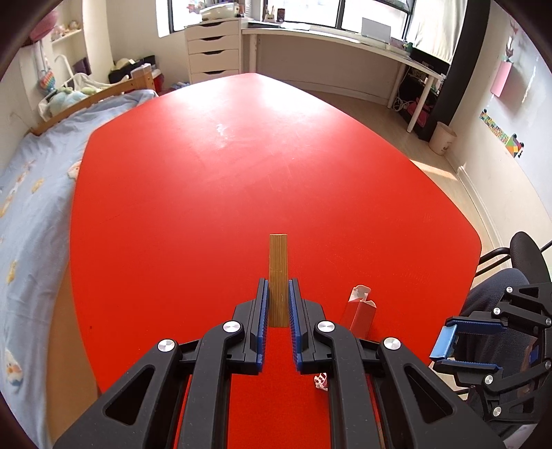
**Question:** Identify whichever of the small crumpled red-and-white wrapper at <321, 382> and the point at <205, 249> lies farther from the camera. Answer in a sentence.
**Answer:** Between the small crumpled red-and-white wrapper at <321, 382> and the point at <205, 249>, the more distant from the lens is the point at <205, 249>.

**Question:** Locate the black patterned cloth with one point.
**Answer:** There isn't a black patterned cloth in this view.

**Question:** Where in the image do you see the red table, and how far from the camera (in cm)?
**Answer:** <214, 180>, 24.7 cm

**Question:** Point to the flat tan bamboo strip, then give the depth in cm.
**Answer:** <278, 269>, 12.8 cm

